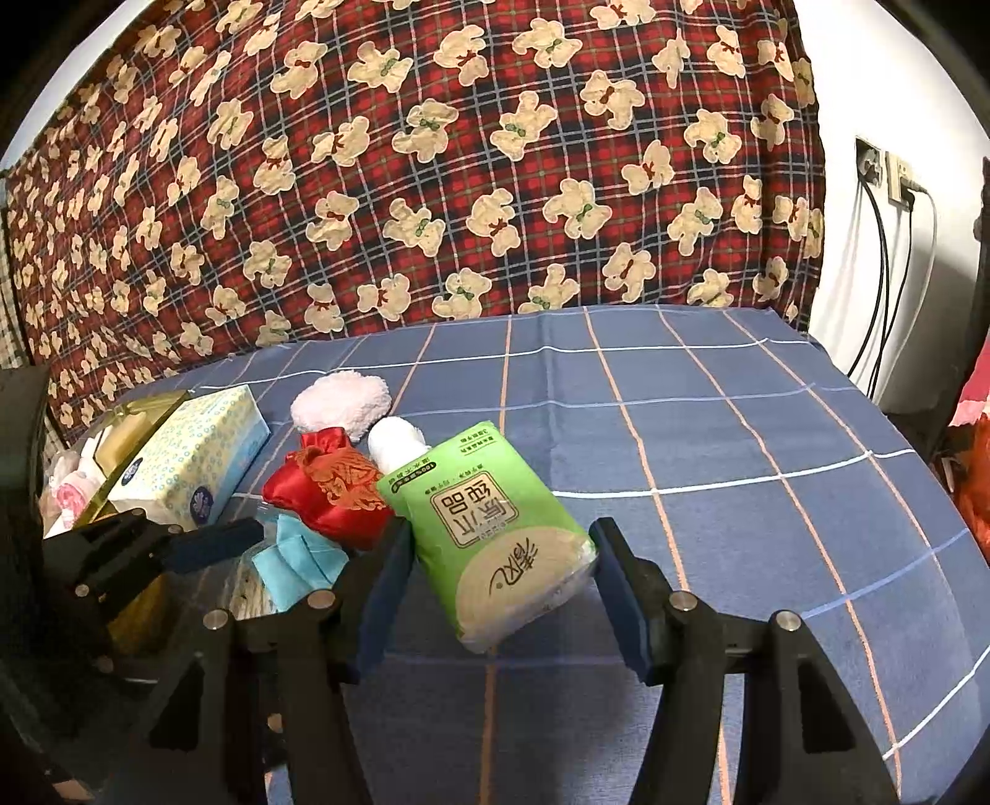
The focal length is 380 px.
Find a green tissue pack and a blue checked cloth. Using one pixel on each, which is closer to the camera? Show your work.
Green tissue pack: pixel (503, 555), depth: about 10.6 cm
Blue checked cloth: pixel (744, 468), depth: about 20.1 cm
Depths: 10.6 < 20.1
Answer: green tissue pack
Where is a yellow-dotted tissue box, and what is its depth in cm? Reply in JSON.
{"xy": [184, 476], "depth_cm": 18.2}
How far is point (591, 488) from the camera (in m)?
0.208
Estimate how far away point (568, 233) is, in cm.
38.8
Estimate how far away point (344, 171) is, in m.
0.331
